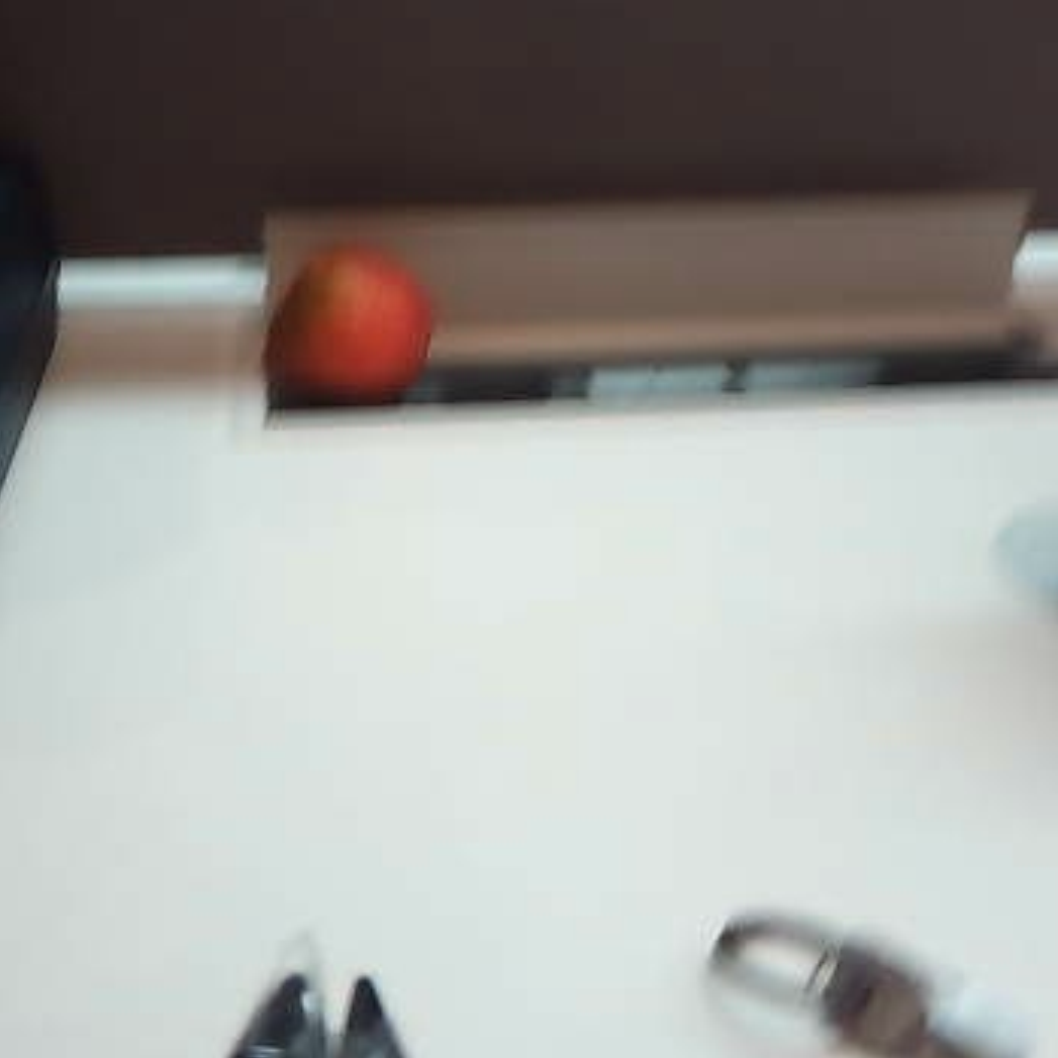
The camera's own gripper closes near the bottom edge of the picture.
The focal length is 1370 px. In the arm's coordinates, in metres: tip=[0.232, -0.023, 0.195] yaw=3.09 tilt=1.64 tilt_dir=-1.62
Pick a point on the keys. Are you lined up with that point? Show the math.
Keys: pixel (871, 995)
Spot straight below the gripper: below the picture
Error right in the picture: about 0.098 m
Error up in the picture: about 0.168 m
Picture right, in the arm's axes = (cos(yaw), sin(yaw)) = (cos(3.09), sin(3.09)) = (-0.999, 0.052)
Picture up, in the arm's axes = (-sin(yaw), cos(yaw)) = (-0.052, -0.999)
Move = error right * picture right + error up * picture up = 0.098 * (-0.999, 0.052) + 0.168 * (-0.052, -0.999) = (-0.107, -0.163) m
New position = tip + move = (0.232, -0.023) + (-0.107, -0.163) = (0.125, -0.186) m
Length of the move = sqrt((-0.107)^2 + (-0.163)^2) = 0.195 m
Lined up (within 0.02 m)? 0.195 >= 0.02, so no
